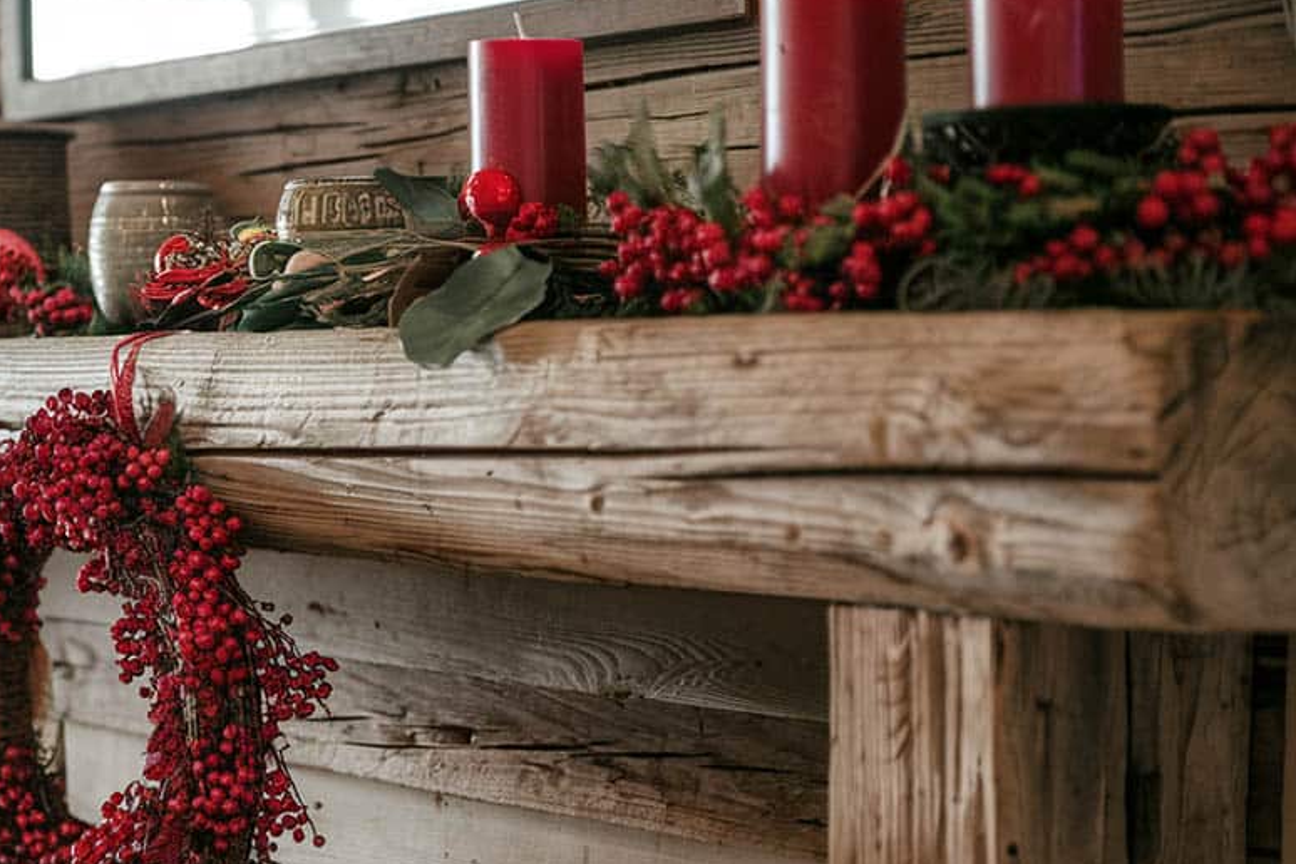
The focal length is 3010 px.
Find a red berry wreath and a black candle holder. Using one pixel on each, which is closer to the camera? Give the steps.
Red berry wreath: pixel (156, 642), depth ≈ 193.9 cm
Black candle holder: pixel (1044, 133), depth ≈ 164.9 cm
Compare the depths: 164.9 < 193.9
Closer to the camera: black candle holder
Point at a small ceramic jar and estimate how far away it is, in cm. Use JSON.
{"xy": [4, 183], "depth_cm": 228.4}
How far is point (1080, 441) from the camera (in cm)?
156.2
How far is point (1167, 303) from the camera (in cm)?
158.1
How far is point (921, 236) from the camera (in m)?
1.637
